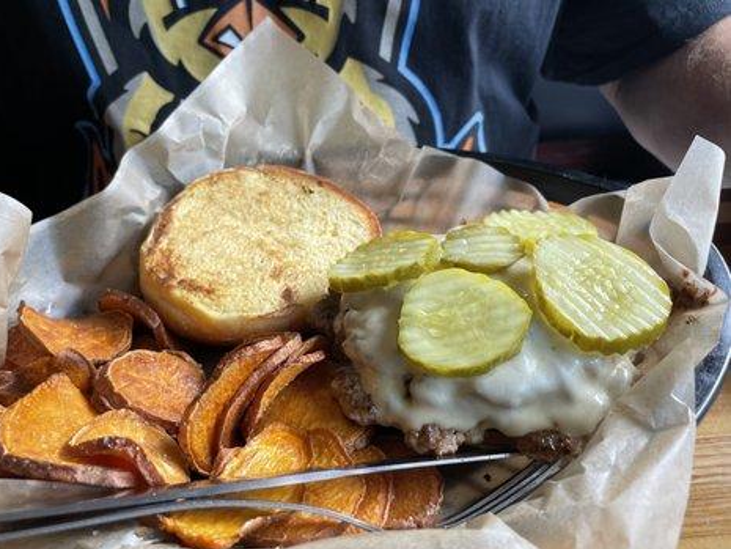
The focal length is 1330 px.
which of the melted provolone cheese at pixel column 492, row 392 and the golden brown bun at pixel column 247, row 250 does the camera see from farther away The golden brown bun
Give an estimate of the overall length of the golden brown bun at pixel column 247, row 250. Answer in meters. 0.092 meters
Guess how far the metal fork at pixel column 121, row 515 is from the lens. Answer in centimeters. 39.1 centimeters
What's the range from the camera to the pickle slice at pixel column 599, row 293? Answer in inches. 16.9 inches
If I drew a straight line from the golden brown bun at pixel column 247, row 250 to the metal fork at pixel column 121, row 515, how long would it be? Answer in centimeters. 14.9 centimeters
